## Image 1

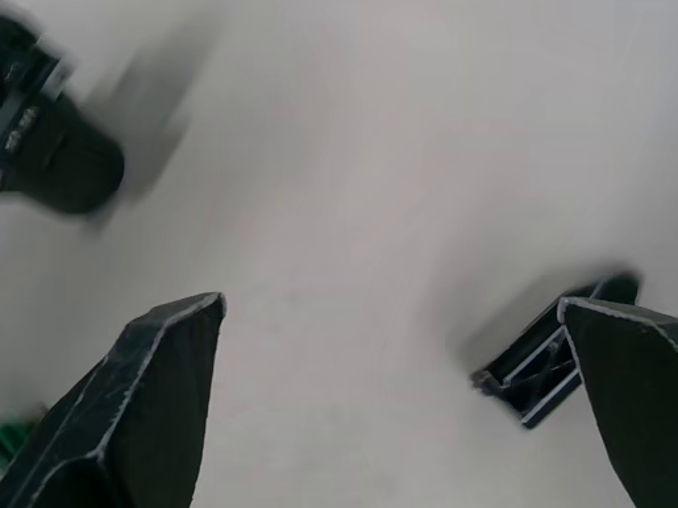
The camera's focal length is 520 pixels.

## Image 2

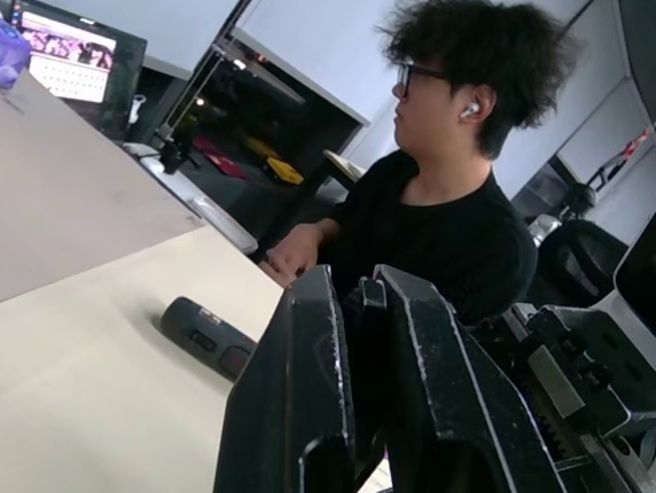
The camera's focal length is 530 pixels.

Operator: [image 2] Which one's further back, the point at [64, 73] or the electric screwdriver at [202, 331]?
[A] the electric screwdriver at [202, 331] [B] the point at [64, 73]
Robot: [B] the point at [64, 73]
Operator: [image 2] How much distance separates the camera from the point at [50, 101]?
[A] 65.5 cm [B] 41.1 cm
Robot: [A] 65.5 cm
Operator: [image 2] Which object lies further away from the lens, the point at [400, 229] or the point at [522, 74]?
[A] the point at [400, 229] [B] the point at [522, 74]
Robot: [A] the point at [400, 229]
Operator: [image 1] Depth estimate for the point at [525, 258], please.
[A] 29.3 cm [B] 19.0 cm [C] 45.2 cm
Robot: [B] 19.0 cm
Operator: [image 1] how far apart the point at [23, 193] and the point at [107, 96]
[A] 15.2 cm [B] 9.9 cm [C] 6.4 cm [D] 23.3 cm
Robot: [C] 6.4 cm
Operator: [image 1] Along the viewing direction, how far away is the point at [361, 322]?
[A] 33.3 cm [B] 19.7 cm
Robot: [B] 19.7 cm
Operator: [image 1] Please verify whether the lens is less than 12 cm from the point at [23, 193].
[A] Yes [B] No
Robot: [B] No
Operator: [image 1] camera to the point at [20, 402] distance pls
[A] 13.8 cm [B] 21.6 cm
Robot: [B] 21.6 cm
